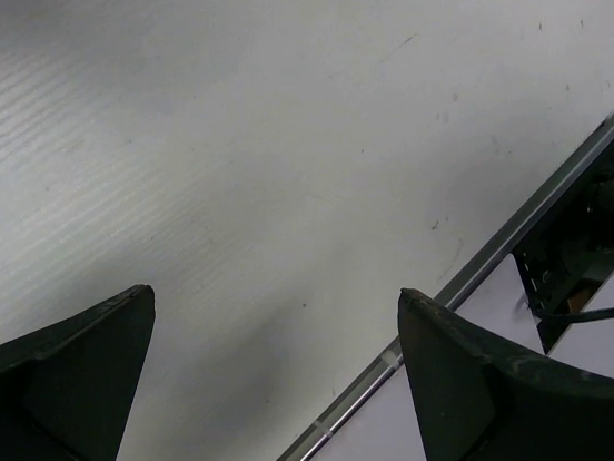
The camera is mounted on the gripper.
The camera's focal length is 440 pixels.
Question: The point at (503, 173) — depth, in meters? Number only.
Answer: 0.33

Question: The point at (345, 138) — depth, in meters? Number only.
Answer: 0.26

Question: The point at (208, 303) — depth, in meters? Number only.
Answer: 0.23

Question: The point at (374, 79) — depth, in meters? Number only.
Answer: 0.26

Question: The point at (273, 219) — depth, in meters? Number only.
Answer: 0.24

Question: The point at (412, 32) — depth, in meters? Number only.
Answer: 0.27

